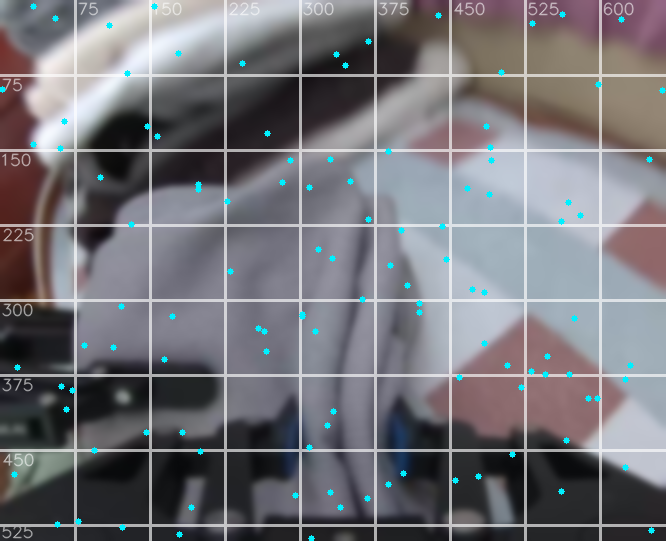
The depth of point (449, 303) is 22.3 cm.
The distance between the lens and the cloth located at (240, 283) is 15.9 cm.
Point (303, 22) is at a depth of 27.0 cm.
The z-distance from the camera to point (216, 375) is 14.8 cm.
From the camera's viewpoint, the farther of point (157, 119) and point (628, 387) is point (157, 119).
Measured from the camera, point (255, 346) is 15.3 cm away.
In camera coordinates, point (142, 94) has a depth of 24.0 cm.
